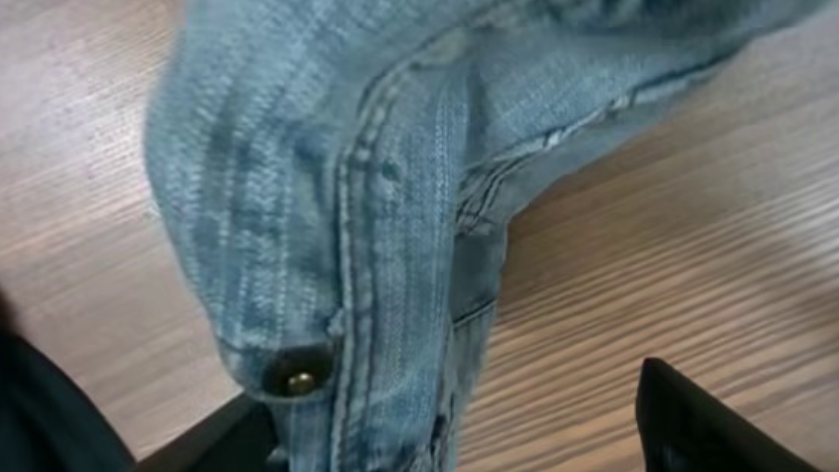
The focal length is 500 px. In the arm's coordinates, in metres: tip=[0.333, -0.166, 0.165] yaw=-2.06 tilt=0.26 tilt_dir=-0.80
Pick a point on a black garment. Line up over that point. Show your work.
Black garment: pixel (57, 442)
Spot straight below the gripper: (451, 201)
Gap right in the picture ≈ -0.214 m
Gap up in the picture ≈ -0.131 m
Picture right, in the arm's axes = (cos(yaw), sin(yaw)) = (cos(-2.06), sin(-2.06)) = (-0.470, -0.883)
Picture up, in the arm's axes = (-sin(yaw), cos(yaw)) = (0.883, -0.470)
Move = gap right × picture right + gap up × picture up = -0.214 × (-0.470, -0.883) + (-0.131) × (0.883, -0.470) = (-0.015, 0.251) m
Goal = tip + move = (0.333, -0.166) + (-0.015, 0.251) = (0.318, 0.085) m
Length of the move = √((-0.015)² + 0.251²) = 0.251 m
Already lined up (within 0.02 m)? 0.251 ≥ 0.02, so no
